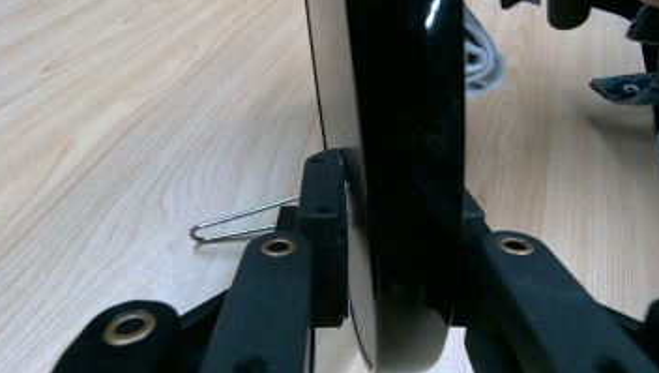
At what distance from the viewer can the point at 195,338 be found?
6.8 cm

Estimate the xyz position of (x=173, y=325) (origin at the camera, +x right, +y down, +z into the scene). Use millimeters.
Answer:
(-23, 21, 61)

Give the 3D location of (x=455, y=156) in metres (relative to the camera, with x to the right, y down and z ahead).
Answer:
(0.021, -0.005, 0.066)

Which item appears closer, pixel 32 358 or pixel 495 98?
pixel 32 358

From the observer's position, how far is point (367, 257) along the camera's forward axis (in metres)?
0.07

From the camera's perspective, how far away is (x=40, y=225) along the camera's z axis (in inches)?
7.94

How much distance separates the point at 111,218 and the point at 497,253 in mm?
196

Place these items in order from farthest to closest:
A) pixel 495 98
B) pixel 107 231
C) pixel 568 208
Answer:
pixel 495 98, pixel 568 208, pixel 107 231

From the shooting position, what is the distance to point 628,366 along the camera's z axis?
5.0 cm

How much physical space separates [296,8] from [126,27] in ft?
0.46

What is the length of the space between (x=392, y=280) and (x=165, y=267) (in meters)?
0.15

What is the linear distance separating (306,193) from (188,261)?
0.13 metres

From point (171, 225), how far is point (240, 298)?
0.527 ft

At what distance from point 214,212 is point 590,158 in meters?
0.26

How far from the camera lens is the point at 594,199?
0.830 feet

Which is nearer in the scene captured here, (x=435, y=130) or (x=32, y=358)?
(x=435, y=130)

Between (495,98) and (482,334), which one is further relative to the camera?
(495,98)

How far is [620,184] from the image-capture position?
0.866ft

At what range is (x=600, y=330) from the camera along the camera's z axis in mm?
55

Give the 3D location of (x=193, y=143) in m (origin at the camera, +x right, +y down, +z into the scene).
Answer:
(-0.082, -0.026, 0.247)

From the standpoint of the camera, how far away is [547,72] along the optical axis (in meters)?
0.34

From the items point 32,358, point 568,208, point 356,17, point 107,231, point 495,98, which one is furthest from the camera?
point 495,98

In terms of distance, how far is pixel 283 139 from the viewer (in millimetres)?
258
